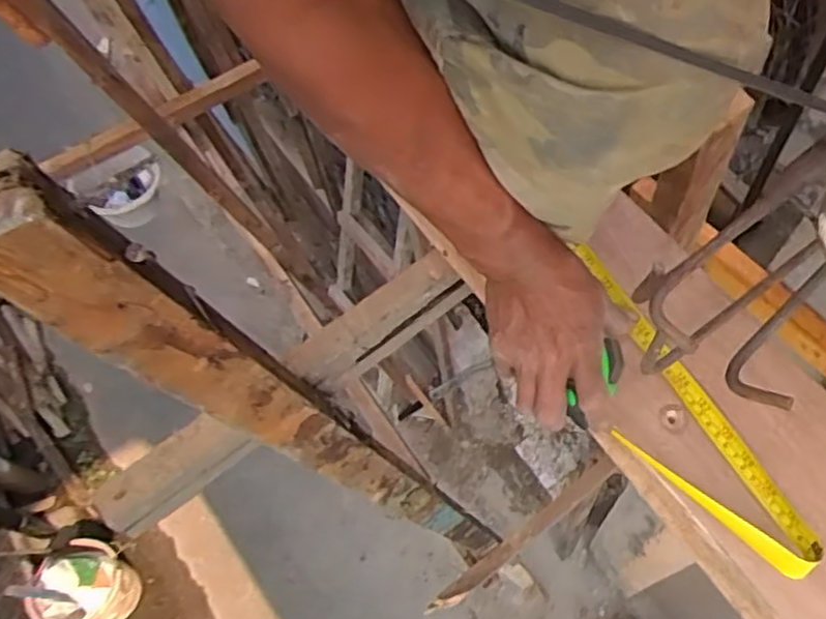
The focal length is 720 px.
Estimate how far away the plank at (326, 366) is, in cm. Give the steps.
Endpoints: (106, 520), (455, 268)
Actual size ≈ 39.0 cm
Size in pixels = √((455 - 106)² + (520 - 268)²) = 430 px
Distance = focal length · actual size / size in pixels = 720 · 39.0 / 430 = 65.3 cm
